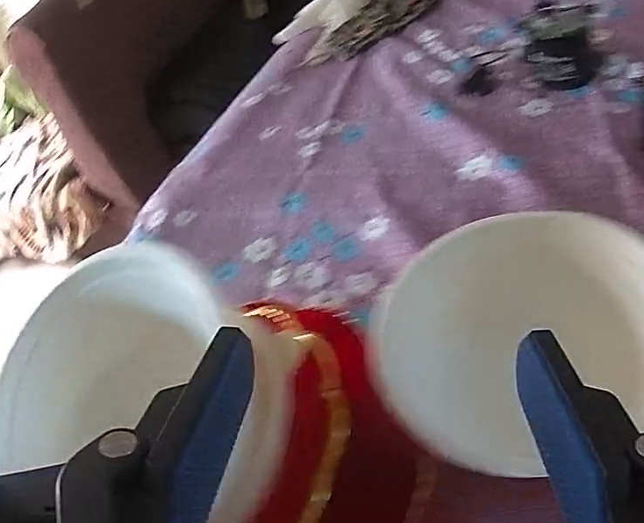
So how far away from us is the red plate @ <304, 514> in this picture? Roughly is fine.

around 192 millimeters

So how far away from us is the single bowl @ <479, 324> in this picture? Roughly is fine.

around 283 millimeters

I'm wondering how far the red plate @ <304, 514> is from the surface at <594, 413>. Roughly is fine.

around 142 millimeters

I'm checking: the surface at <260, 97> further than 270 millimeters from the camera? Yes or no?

yes

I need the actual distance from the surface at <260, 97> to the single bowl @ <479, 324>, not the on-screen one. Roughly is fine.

around 409 millimeters

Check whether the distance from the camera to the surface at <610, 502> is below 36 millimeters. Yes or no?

no

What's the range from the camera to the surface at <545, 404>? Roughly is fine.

around 94 millimeters

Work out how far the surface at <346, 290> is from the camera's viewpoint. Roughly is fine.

around 364 millimeters

